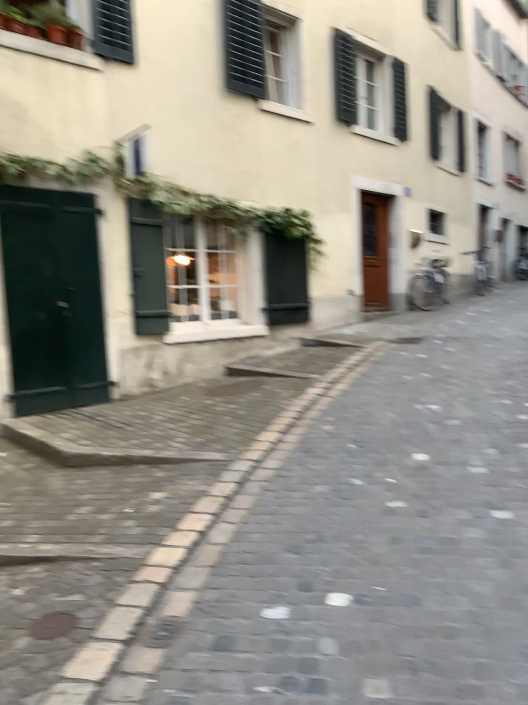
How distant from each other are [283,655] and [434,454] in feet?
6.99

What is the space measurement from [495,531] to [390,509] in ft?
1.86

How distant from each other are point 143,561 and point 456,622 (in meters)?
1.49

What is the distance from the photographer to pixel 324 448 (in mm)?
4336

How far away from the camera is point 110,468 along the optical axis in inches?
170

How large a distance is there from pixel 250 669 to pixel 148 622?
1.79 ft

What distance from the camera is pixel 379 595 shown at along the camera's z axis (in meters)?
2.50

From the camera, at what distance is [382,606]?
7.96 feet

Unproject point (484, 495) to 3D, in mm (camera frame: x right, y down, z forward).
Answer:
(1224, 811, 3299)

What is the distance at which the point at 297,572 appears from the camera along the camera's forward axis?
2.75m

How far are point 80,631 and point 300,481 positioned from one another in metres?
1.73

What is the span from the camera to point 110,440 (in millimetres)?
4816

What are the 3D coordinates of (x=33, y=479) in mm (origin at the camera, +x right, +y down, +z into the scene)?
(-1678, 929, 4266)

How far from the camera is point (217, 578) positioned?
2771 mm

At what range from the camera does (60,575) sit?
2.86m

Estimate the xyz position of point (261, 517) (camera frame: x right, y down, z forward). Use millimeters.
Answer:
(-22, 950, 3355)

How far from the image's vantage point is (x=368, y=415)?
4.98m
